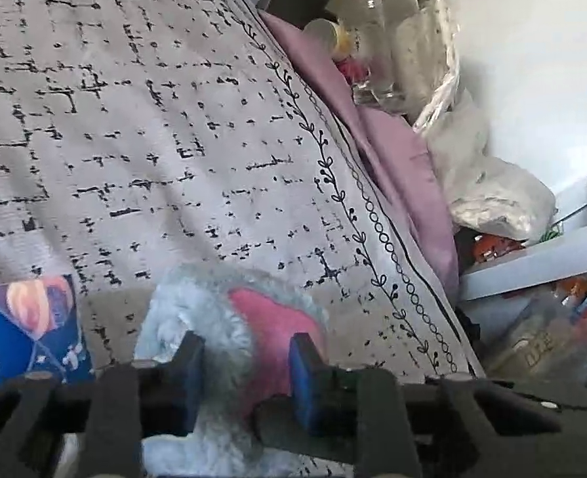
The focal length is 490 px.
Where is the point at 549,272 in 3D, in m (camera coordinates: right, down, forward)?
(0.308, 0.040, 0.527)

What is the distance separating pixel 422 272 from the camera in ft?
1.589

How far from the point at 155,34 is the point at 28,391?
35.8 centimetres

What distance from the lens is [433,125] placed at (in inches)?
24.35

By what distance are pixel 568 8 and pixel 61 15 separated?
853 mm

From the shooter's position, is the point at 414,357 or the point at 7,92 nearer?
the point at 7,92

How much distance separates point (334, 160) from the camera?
448mm

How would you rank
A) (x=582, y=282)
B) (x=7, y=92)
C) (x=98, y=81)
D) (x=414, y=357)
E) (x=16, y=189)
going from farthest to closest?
(x=582, y=282), (x=414, y=357), (x=98, y=81), (x=7, y=92), (x=16, y=189)

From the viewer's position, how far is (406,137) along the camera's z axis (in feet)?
1.944

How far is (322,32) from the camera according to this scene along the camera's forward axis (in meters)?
0.660

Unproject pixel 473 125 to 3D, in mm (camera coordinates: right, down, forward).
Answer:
(286, -176, 721)

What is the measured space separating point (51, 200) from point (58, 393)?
19.6 centimetres

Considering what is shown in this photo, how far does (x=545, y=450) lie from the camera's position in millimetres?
65

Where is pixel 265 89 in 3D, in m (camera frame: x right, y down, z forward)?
(-0.024, -0.135, 0.428)

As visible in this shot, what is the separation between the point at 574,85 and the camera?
0.767 m

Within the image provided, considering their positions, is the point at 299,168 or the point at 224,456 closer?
the point at 224,456

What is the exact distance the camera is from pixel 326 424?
103 millimetres

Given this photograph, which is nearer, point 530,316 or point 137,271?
point 137,271

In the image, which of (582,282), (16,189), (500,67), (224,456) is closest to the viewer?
(224,456)

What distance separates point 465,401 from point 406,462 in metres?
0.026

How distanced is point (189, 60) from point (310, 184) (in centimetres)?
14.8

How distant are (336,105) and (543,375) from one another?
580 mm

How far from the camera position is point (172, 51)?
0.375 metres
